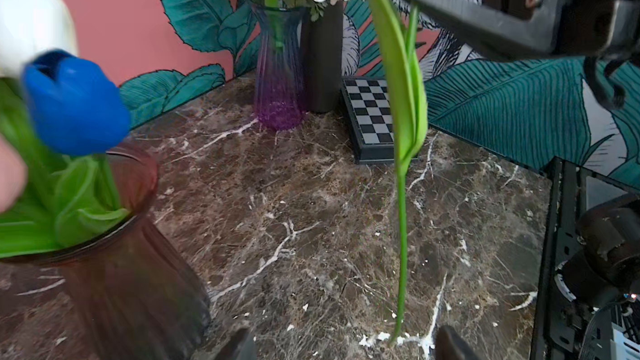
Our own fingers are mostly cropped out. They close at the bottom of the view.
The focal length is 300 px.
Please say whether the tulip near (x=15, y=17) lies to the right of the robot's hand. No.
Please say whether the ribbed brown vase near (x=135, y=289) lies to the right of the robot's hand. No.
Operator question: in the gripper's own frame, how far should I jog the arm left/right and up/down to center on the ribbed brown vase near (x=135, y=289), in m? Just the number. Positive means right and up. (-0.160, -0.095)
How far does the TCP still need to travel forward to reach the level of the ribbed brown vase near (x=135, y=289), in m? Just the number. 0.108
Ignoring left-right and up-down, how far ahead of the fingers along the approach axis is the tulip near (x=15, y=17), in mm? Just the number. 73
